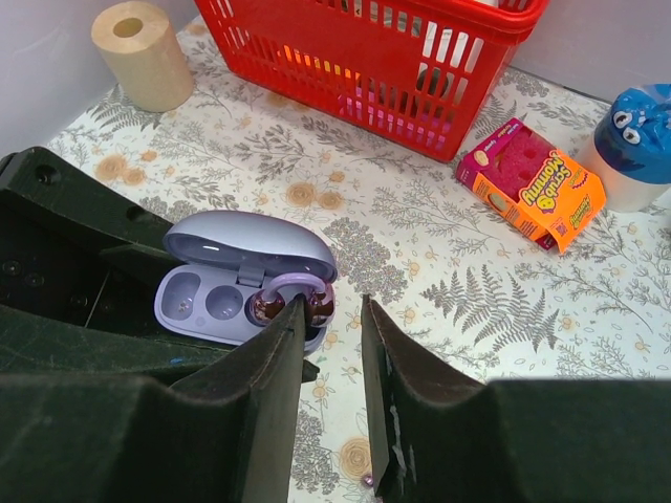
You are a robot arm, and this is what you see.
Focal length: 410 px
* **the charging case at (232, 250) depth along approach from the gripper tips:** 1.3 centimeters
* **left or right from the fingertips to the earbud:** left
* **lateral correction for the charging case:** 3.5 centimeters to the left
